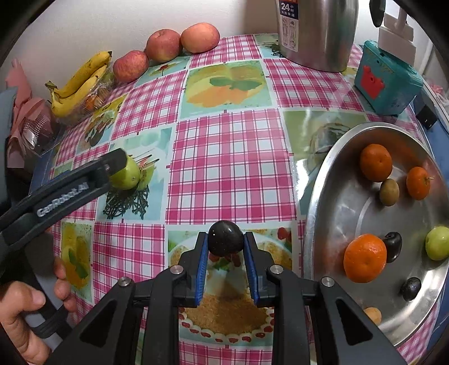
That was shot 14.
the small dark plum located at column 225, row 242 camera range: 11.4 centimetres
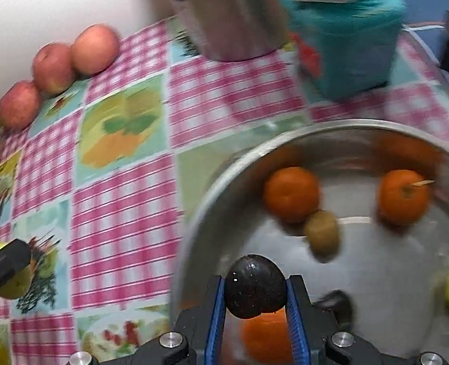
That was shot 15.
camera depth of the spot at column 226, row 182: 19.6 centimetres
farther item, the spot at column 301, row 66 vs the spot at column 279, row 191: the spot at column 301, row 66
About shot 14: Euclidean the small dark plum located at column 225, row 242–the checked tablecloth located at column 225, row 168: 7.6 centimetres
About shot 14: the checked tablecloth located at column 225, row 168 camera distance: 16.5 centimetres
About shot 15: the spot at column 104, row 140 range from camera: 30.3 centimetres
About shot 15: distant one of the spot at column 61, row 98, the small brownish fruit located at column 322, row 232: the spot at column 61, row 98
